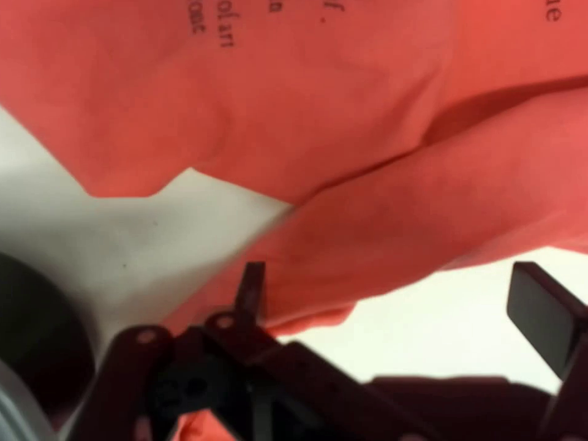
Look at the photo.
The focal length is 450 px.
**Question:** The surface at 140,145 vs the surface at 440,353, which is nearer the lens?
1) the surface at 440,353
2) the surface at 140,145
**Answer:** 2

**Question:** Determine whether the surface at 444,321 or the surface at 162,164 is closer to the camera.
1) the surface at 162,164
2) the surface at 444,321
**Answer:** 1

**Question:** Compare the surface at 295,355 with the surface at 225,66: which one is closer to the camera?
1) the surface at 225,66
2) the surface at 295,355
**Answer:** 2

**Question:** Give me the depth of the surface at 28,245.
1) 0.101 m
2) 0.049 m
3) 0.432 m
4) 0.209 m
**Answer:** 4

